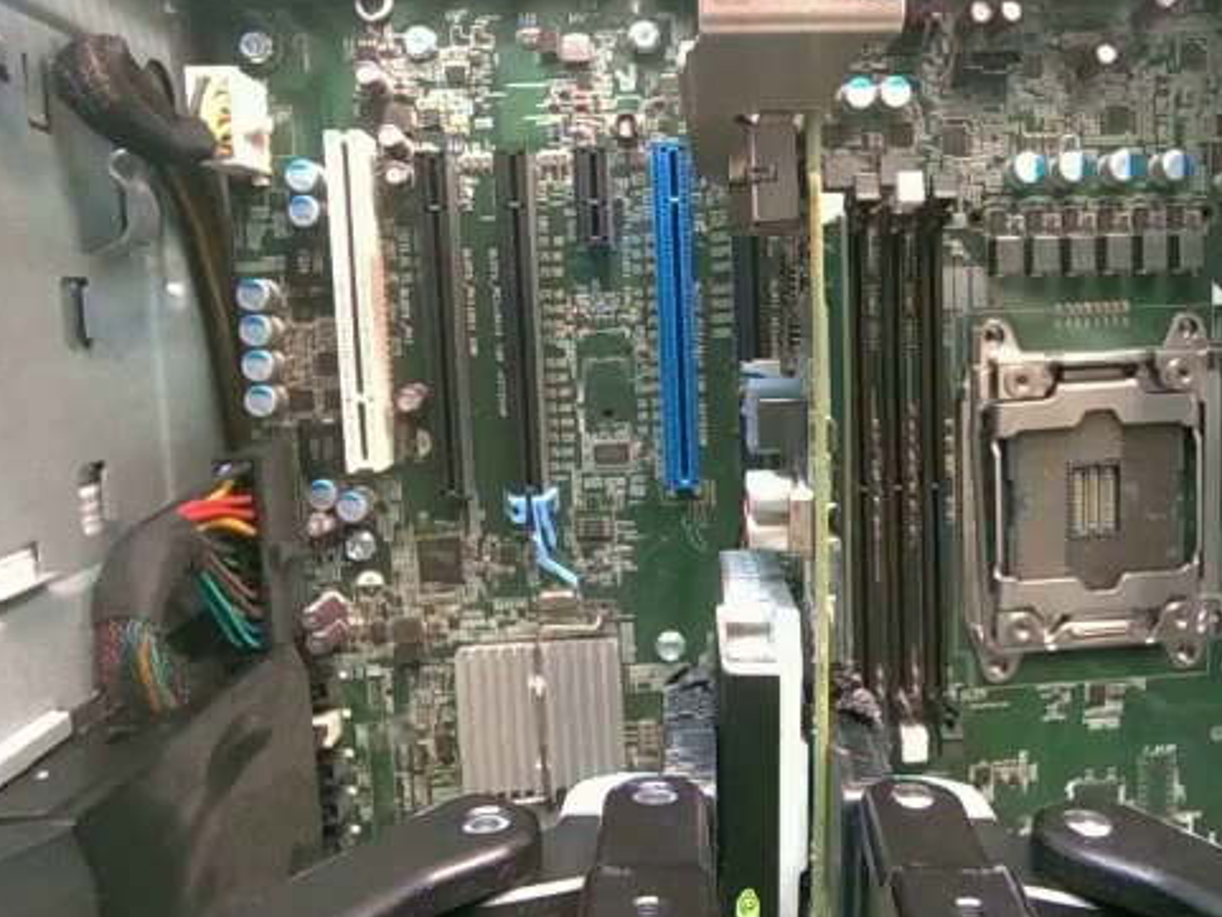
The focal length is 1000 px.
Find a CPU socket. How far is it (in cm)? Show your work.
Position in the image: (1088, 463)
Edges: (1087, 353), (1093, 646)
Size in the image = √((1093 - 1087)² + (646 - 353)²) = 293 px
True size ≈ 8.2 cm
Depth = focal length · true size / size in the image = 1000 · 8.2 / 293 = 28.0 cm
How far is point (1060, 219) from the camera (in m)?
0.274
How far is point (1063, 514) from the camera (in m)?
0.280
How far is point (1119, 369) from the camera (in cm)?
27.7
